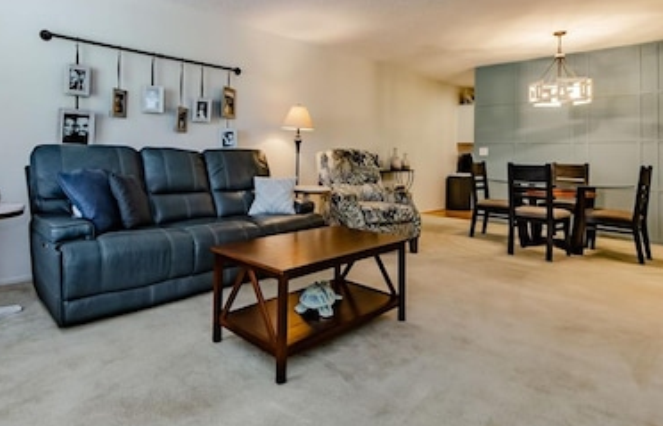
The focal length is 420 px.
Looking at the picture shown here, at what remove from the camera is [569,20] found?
4.52 meters

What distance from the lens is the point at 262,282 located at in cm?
337

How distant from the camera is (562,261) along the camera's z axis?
4496 mm

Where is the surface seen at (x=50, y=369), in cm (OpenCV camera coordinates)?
(-129, 71, 186)

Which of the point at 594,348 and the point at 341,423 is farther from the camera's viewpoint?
the point at 594,348

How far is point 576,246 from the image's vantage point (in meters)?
4.80

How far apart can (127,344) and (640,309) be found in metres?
3.19

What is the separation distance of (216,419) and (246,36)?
3906mm

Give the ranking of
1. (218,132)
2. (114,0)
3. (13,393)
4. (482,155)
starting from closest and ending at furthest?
(13,393) → (114,0) → (218,132) → (482,155)

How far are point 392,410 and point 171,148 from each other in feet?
8.99

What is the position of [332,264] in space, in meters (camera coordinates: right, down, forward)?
(-0.02, 0.24, 2.18)

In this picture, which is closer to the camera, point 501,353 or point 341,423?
point 341,423

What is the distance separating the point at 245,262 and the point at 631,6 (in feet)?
14.3

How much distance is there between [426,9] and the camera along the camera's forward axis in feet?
13.3

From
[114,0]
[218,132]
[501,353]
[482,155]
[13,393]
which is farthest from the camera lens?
[482,155]

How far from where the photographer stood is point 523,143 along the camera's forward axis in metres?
6.56

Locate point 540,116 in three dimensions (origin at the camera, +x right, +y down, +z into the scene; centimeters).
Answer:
(287, -143, 637)

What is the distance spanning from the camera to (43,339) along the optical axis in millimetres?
2125

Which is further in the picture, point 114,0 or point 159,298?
point 114,0

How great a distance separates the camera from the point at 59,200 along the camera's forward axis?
8.98ft

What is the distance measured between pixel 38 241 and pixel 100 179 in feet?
1.80

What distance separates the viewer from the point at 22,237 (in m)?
2.95

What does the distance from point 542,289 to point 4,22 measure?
4.48 metres
